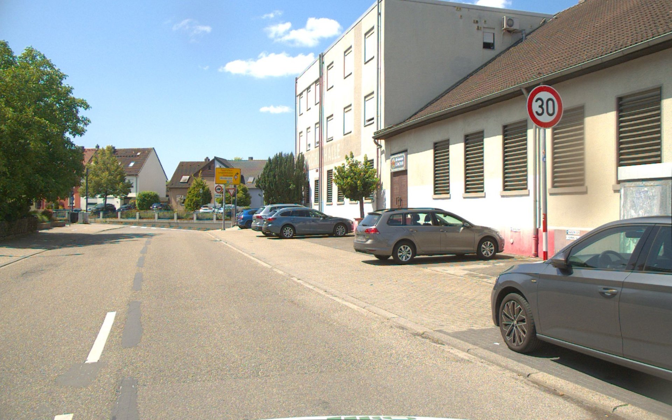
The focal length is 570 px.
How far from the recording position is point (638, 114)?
1326 centimetres

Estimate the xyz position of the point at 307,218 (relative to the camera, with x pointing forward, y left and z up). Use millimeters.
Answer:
(28403, 1707, -566)

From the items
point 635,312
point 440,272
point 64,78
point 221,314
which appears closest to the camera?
point 635,312

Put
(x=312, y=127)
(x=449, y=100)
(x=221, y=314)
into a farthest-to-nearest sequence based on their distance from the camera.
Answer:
(x=312, y=127), (x=449, y=100), (x=221, y=314)

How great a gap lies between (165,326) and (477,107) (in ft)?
48.4

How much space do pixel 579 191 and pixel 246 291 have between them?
9.47 meters

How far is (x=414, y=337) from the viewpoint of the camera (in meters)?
7.01

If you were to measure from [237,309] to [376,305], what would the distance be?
2241 mm

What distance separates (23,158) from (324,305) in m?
23.2

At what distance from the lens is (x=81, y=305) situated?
29.7 ft

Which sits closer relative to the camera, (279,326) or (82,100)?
(279,326)

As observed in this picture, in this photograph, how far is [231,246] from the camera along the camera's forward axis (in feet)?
76.7

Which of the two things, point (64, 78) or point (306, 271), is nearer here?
point (306, 271)

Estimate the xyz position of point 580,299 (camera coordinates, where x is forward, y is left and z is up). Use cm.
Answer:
(526, -223, -82)

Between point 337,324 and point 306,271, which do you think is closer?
point 337,324

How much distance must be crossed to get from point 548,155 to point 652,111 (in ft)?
12.0

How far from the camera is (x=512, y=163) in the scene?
18143 mm

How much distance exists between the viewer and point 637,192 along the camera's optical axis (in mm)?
10564

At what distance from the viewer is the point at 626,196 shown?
1078 cm

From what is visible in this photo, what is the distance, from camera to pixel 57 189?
2940 centimetres

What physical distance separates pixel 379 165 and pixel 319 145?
36.0 ft

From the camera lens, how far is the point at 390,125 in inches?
1108

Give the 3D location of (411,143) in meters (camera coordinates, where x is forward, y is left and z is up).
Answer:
(25.17, -3.10, 2.66)
